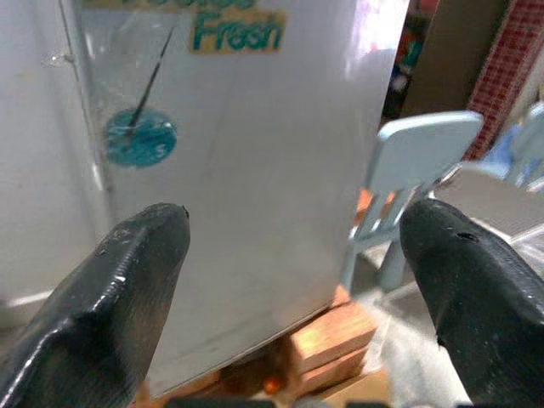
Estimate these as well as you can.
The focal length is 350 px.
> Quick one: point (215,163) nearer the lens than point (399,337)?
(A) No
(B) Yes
B
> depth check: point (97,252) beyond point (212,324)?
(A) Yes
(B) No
B
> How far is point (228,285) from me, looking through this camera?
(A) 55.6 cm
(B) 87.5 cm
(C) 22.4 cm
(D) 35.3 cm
A
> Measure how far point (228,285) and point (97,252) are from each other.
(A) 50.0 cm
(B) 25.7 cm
A
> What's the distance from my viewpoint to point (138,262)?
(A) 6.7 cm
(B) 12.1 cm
A
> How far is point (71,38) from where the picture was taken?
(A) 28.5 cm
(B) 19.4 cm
A
